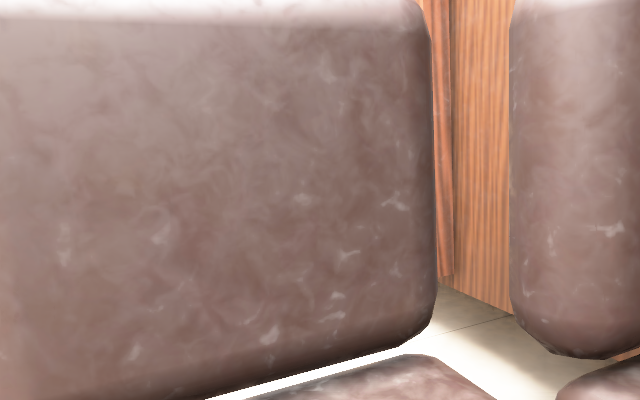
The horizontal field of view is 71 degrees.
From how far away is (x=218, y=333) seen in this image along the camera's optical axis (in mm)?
468

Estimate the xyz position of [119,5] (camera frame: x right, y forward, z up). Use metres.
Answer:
(-0.182, 0.404, 0.176)

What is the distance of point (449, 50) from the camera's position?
1181 mm

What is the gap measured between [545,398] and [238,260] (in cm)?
97.2

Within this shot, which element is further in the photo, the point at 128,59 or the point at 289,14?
the point at 289,14

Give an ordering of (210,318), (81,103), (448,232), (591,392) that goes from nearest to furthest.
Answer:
(81,103) → (210,318) → (591,392) → (448,232)

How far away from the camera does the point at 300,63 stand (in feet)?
1.543

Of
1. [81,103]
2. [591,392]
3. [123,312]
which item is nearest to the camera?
[81,103]

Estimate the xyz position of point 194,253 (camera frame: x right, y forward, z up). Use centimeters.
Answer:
(-12.6, 44.9, -5.4)

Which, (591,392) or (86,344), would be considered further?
(591,392)

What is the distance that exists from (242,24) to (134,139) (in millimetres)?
155

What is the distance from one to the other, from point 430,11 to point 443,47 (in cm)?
9.7

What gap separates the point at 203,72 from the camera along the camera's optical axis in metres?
0.434

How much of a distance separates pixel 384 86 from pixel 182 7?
229 millimetres

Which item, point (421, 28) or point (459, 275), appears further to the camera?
point (459, 275)

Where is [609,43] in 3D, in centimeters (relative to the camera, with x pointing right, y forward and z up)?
(29.2, 45.1, 15.8)

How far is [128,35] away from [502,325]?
57.03 inches

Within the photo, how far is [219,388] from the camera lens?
49.4 cm

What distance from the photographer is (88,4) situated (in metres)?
0.395

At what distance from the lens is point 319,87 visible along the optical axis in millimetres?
481

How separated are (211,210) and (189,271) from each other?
2.56 inches

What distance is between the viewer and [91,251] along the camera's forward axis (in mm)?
413

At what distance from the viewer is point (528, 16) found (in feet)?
1.629
